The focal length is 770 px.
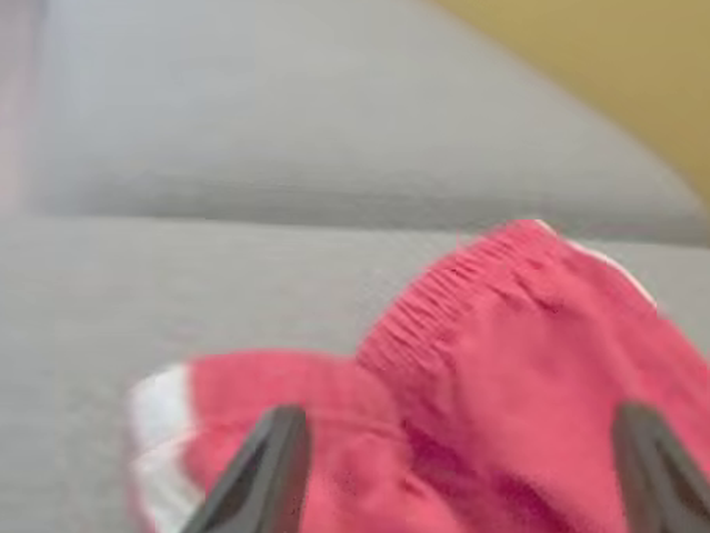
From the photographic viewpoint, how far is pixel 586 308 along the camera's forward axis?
0.185m

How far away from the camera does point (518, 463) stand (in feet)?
0.535

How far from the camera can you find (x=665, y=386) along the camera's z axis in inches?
7.12

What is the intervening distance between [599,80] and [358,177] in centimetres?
51.4

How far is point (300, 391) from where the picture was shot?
152mm

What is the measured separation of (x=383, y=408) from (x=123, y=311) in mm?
143

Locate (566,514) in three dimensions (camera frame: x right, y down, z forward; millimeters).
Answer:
(46, 55, 160)

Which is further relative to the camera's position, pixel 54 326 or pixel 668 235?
pixel 668 235

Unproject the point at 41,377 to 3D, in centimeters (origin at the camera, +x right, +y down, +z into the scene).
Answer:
(-9.0, 3.3, 23.2)

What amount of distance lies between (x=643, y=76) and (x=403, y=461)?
2.705ft

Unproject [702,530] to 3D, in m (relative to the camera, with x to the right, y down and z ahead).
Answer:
(0.037, 0.028, 0.075)

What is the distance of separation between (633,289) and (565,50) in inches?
35.42

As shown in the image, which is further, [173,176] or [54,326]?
[173,176]

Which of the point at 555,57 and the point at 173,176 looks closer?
the point at 173,176

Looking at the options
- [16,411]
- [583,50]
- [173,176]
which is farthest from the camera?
[583,50]

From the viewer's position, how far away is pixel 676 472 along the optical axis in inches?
3.32

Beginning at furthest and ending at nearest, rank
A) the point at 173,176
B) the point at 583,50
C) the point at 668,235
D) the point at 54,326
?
the point at 583,50 → the point at 668,235 → the point at 173,176 → the point at 54,326

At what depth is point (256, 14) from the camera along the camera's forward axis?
31.53 inches

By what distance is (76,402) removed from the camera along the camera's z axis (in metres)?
0.225

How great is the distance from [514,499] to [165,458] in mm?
77

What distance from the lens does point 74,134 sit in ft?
1.851

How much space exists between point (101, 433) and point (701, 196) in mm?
701

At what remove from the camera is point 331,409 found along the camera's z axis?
0.152 meters
